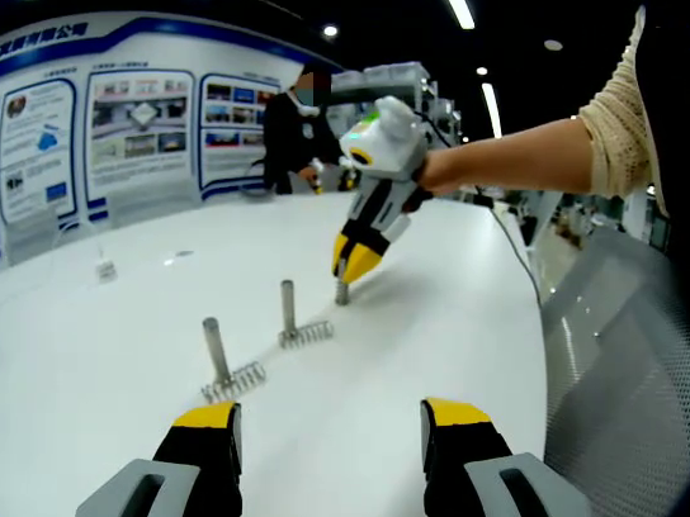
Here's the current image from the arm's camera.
How far off is the pins at (216, 345) from the spot at (374, 164), in cm? A rough figure will do. Answer: Straight-line distance, the spot at (374, 164) to the pins at (216, 345): 22 cm.
the spot at (443, 275) further from lens than the pins at (216, 345)
Return a boolean. Answer: True
Find the distance between the spot at (258, 80) and the camera. Report lengths in cm. A rough figure will do. Answer: Measured from the camera, the spot at (258, 80) is 215 cm away.
how far apart the spot at (447, 321) and the spot at (258, 80)
Report lengths in cm. A rough figure will do. Answer: The spot at (447, 321) and the spot at (258, 80) sit about 280 cm from each other.
Judging by depth only, is the spot at (374, 164) nearer to the viewer than the spot at (208, 110)? Return a boolean. Answer: True
What's the distance from my viewpoint to the spot at (447, 321), in cm? A rough figure will do. Answer: Relative to the camera, the spot at (447, 321) sits at a depth of 29 cm.
What depth does the camera see the spot at (110, 331) at, in cm? A rough figure will do. Answer: The distance between the camera and the spot at (110, 331) comes out to 21 cm.
